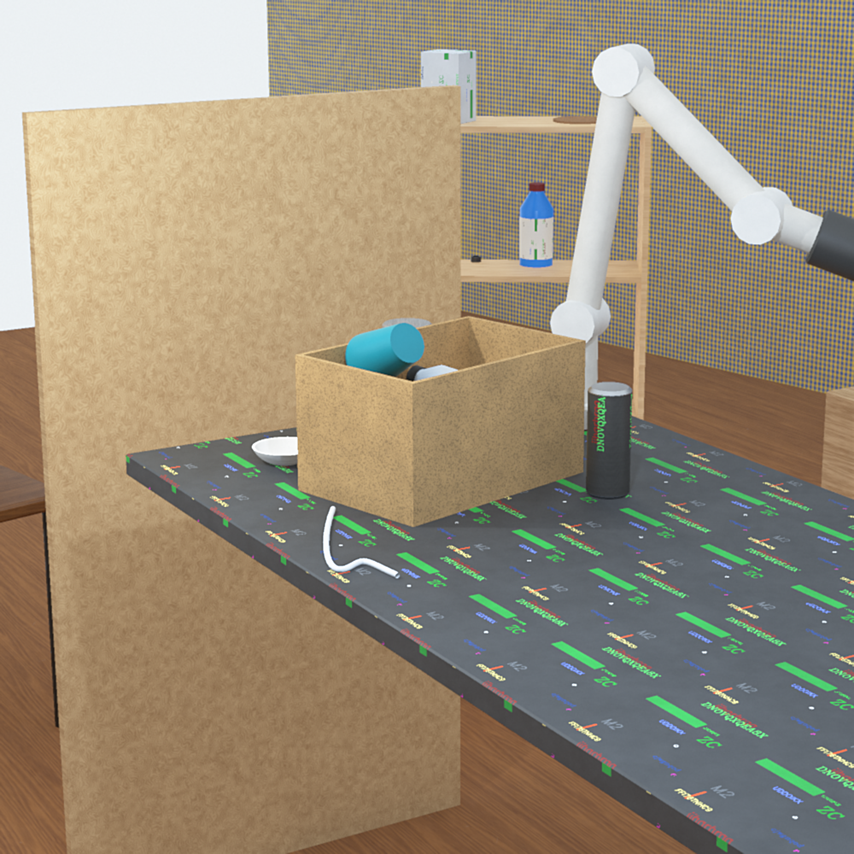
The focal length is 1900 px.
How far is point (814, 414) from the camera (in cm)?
568.4
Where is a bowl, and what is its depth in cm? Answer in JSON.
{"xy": [277, 450], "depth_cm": 246.0}
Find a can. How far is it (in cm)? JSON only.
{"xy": [609, 440], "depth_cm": 225.5}
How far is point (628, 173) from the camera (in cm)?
636.6
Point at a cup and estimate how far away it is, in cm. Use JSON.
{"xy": [386, 349], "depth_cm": 226.5}
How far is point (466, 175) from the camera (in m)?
6.96
